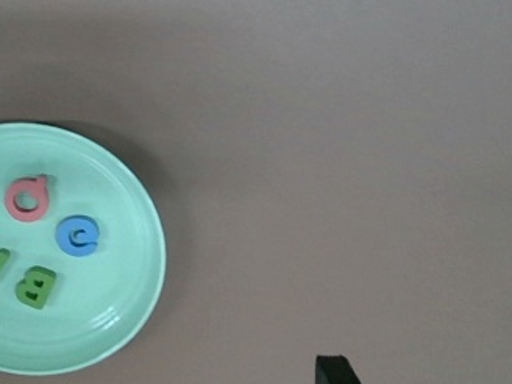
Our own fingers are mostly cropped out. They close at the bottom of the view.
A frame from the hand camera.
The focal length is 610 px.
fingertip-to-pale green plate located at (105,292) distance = 30.9 cm
